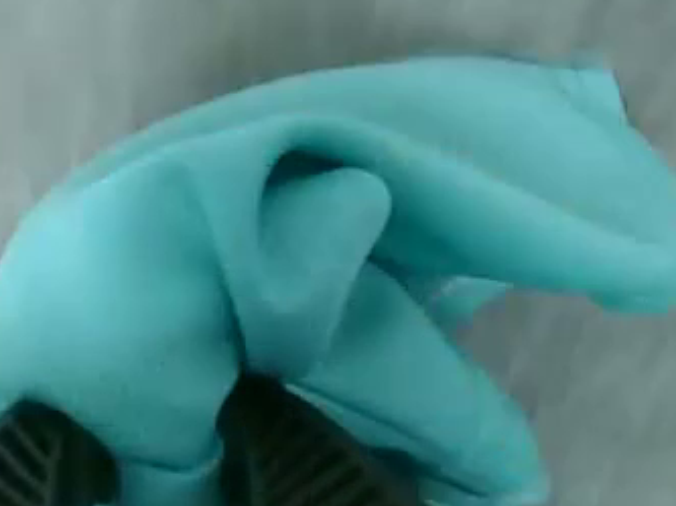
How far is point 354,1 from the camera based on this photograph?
0.330 metres

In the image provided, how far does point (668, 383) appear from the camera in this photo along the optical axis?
295 mm

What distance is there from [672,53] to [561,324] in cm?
9.6

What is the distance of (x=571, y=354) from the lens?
299 millimetres

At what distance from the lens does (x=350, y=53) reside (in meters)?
0.326

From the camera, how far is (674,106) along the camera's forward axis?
12.25 inches

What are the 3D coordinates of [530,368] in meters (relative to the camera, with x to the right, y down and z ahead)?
(0.059, 0.036, 0.299)

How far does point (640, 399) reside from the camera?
0.966ft

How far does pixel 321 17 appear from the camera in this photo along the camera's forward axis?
1.082ft

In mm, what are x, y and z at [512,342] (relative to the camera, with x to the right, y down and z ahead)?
(54, 28, 301)

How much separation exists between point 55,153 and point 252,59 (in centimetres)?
8.0

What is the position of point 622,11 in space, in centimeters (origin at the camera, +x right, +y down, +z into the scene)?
(9.3, -8.0, 32.0)

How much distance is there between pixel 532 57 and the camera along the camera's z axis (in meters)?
0.320

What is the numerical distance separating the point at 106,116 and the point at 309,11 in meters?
0.083

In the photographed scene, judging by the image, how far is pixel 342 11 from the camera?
330mm
